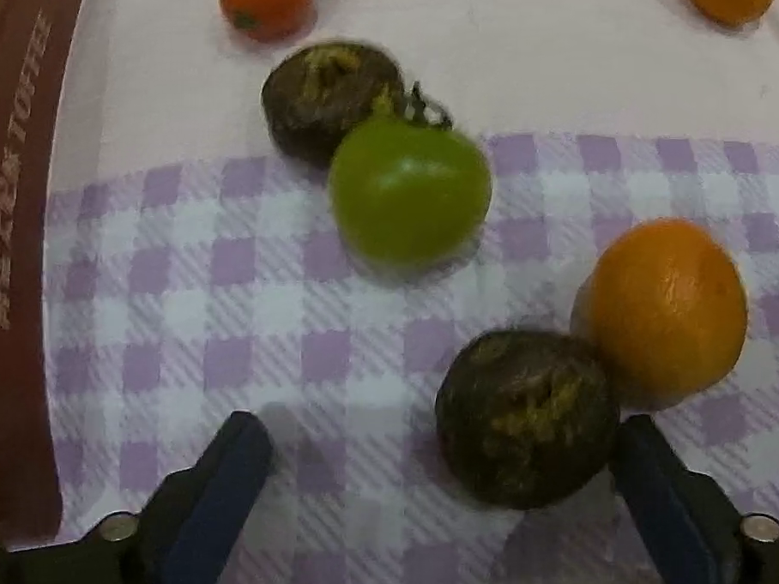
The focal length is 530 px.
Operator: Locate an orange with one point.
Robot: (665, 313)
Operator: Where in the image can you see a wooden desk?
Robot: can't see any wooden desk
